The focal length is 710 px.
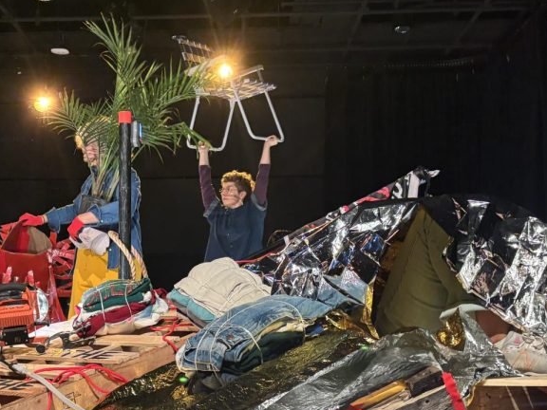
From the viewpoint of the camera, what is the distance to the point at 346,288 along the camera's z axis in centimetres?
273

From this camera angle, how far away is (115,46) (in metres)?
3.75

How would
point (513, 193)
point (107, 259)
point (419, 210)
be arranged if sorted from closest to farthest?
point (419, 210)
point (107, 259)
point (513, 193)

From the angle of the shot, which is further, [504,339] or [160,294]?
[160,294]

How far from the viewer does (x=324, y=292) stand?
2802 mm

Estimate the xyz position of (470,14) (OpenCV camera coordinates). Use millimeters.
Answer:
(2113, -2060, 7971)

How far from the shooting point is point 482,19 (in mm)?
8118

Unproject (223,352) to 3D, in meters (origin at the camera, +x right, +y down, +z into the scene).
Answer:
(-0.15, 0.43, 2.04)

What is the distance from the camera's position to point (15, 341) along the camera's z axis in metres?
2.73

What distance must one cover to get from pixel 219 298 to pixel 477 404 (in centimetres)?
120

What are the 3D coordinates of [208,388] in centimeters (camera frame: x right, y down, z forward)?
(-19, 53, 201)

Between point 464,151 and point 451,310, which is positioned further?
point 464,151

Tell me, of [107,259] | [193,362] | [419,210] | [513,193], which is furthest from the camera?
[513,193]

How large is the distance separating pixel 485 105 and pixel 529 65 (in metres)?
0.92

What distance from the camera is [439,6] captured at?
745 cm

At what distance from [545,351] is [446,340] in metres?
0.30

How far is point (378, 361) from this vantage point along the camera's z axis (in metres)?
1.81

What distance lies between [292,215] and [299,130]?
101 cm

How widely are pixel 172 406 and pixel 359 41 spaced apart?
7.12m

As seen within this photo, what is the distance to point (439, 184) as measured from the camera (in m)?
8.74

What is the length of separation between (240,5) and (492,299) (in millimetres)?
5412

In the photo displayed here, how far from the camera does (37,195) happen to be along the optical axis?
316 inches
